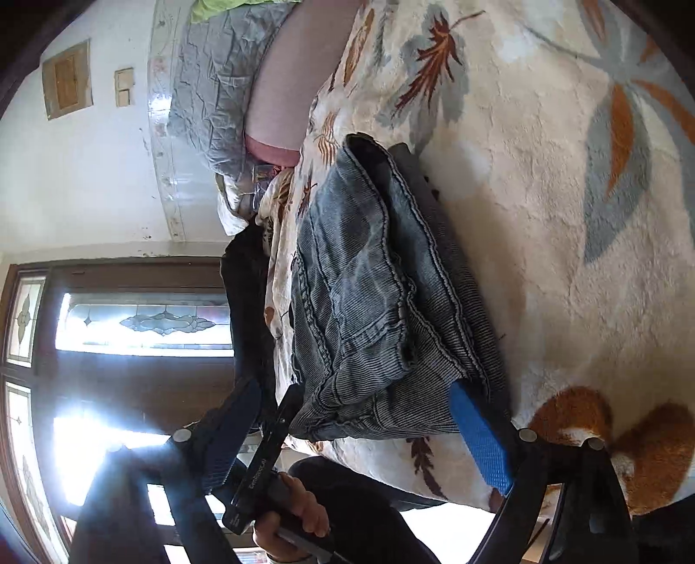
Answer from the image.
**Question:** I want to know how far the surface at x=517, y=287 is from the camera. Round it. Answer in a sentence.
**Answer:** From where the picture was taken, the surface at x=517, y=287 is about 10 centimeters away.

**Question:** So how far away from us is the surface at x=195, y=453 in this picture? Round it. Answer in a sentence.
**Answer:** In camera coordinates, the surface at x=195, y=453 has a depth of 6 centimeters.

**Question:** Quick one: depth of the surface at x=321, y=220? Round it. Answer in a sentence.
**Answer:** The distance between the lens and the surface at x=321, y=220 is 19 centimeters.

**Question:** What distance separates the surface at x=451, y=120 from the camera? Round it. Answer in a sentence.
**Answer:** The surface at x=451, y=120 appears at a camera distance of 13 centimeters.

